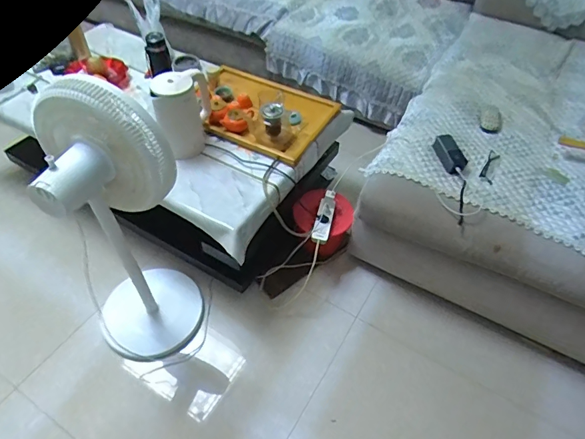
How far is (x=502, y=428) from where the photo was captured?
1.282 metres

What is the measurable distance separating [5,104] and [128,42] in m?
0.614

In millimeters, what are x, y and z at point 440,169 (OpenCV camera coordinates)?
(474, -161, 1344)

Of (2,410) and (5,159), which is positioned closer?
(2,410)

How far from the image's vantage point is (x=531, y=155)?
54.71 inches

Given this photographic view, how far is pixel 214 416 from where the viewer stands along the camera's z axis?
1.332 metres

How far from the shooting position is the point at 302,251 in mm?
1507

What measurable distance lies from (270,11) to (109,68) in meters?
0.868

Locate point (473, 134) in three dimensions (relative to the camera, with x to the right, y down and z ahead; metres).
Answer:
(0.628, -0.294, 1.453)

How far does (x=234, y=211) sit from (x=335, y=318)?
56.6cm

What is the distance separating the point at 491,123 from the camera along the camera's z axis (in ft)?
4.803

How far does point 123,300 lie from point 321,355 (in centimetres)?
67.5

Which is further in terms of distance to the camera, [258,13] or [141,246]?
[258,13]

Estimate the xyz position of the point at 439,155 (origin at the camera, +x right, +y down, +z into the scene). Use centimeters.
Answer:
(47.7, -20.8, 135.6)

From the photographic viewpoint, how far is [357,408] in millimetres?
1318

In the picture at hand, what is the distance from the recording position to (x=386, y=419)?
4.283 feet

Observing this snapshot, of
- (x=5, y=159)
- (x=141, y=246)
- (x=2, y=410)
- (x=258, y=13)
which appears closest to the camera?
(x=2, y=410)

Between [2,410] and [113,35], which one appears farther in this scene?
[113,35]

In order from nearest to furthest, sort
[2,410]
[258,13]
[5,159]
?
[2,410] < [5,159] < [258,13]

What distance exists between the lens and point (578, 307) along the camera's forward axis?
1186 mm

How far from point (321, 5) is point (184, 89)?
3.651 ft

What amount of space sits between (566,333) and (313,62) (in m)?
1.532

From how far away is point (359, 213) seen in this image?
1.406 meters
